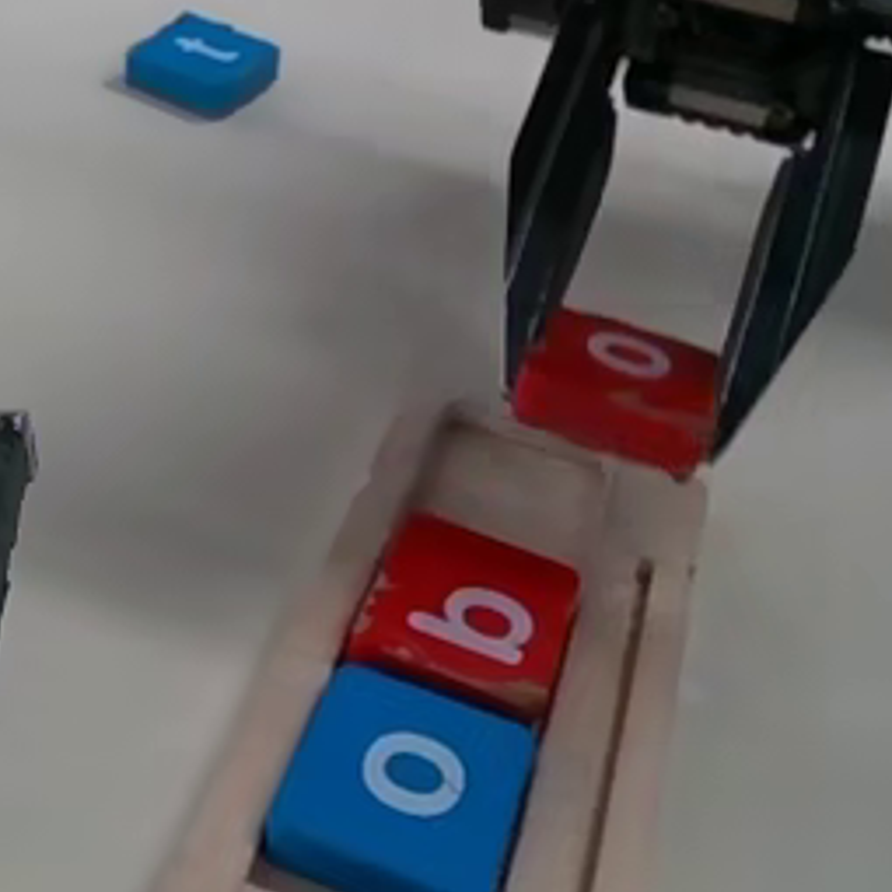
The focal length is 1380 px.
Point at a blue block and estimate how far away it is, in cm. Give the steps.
Position in the image: (404, 781)
Opposite edges: (296, 754), (513, 841)
Size in pixels = √((513 − 296)² + (841 − 754)²) = 234 px
Actual size ≈ 3.3 cm
Distance = focal length × actual size / size in pixels = 1380 × 3.3 / 234 = 19.5 cm
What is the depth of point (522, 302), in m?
0.23
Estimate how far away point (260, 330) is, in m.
0.29
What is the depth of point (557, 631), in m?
0.23
